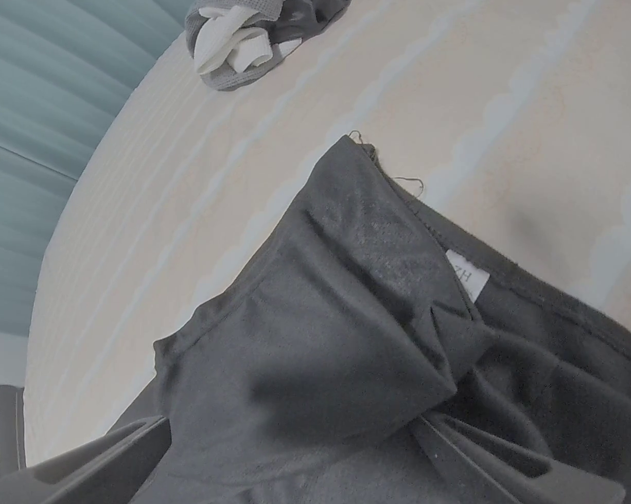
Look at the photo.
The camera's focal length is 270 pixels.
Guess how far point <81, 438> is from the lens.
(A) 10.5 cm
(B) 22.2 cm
B

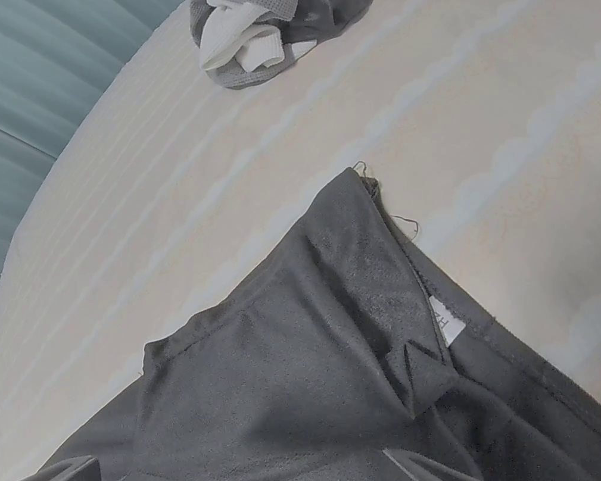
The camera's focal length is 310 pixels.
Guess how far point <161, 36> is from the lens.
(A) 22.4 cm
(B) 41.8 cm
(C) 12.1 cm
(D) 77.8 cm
D

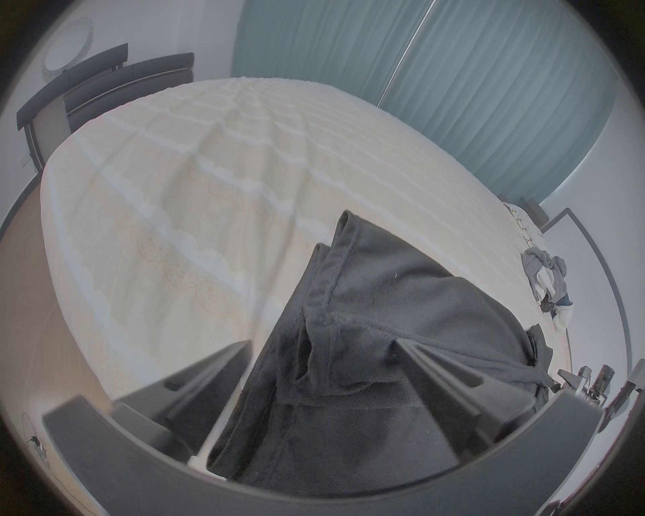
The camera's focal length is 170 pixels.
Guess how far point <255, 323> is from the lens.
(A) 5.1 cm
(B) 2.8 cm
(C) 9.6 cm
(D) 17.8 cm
C

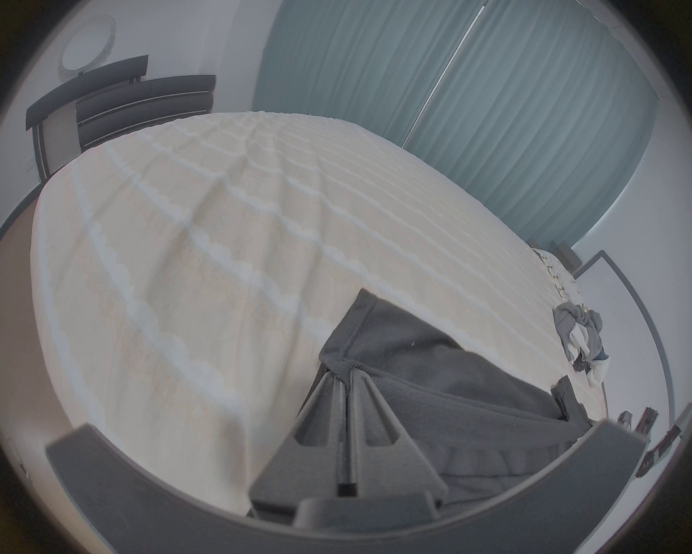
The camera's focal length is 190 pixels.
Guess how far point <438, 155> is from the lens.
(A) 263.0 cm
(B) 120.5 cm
B

